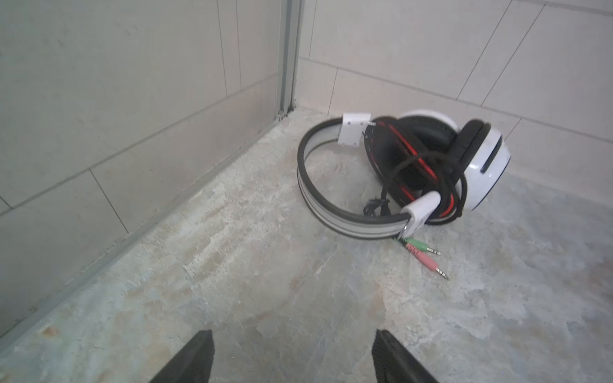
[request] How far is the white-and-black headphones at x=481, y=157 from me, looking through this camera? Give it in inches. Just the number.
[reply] 9.4
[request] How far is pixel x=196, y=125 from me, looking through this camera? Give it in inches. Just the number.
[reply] 12.6
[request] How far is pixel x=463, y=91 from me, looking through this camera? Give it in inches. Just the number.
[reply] 16.1
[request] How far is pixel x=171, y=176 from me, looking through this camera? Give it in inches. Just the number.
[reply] 11.9
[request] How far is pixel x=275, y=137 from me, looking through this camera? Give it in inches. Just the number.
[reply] 15.1
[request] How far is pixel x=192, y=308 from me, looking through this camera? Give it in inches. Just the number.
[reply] 6.9
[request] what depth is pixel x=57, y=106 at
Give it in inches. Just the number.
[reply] 7.0
